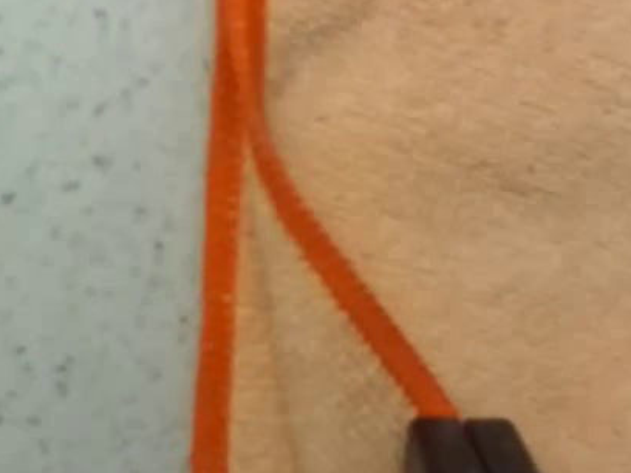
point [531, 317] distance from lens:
0.187 m
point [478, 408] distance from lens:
0.185 m
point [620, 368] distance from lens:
0.190 m
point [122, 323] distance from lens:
0.173 m
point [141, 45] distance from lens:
0.173 m
